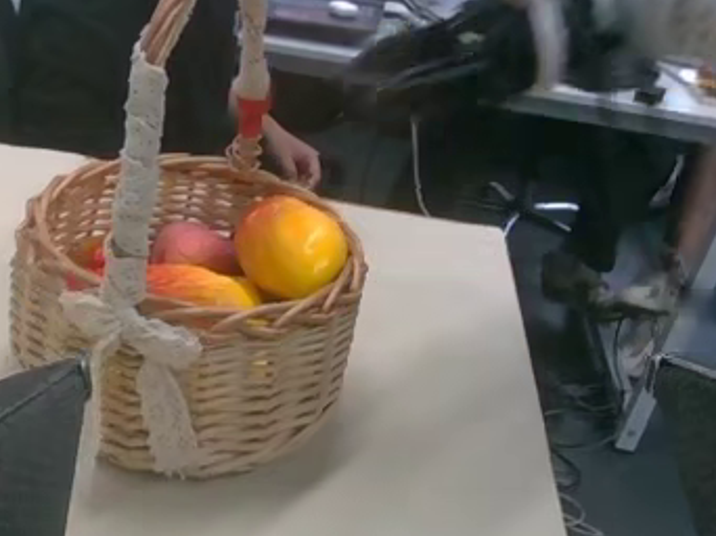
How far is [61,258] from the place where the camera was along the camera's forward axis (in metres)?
0.38

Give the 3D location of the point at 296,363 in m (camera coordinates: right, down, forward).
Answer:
(-0.031, 0.046, 0.397)

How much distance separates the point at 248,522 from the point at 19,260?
177mm

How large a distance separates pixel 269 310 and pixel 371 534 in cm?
12.7

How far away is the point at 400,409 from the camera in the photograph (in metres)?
0.50

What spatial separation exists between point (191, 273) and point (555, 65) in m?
0.22

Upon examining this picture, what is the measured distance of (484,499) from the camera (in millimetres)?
449

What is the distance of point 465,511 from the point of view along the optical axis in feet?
1.43

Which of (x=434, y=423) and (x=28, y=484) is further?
(x=434, y=423)

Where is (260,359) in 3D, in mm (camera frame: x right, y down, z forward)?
(-46, 42, 380)

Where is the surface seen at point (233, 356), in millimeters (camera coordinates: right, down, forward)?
(-57, 41, 371)

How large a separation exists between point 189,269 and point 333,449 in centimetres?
12.9

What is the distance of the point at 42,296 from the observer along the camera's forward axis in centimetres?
38.6

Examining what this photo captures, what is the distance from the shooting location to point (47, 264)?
0.38 metres

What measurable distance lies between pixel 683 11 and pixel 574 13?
0.05 m

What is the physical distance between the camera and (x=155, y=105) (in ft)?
1.03

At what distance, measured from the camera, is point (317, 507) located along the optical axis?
413 millimetres

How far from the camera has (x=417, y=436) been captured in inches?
19.07

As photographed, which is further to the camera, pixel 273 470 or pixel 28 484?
pixel 273 470

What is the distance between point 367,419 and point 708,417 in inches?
15.99
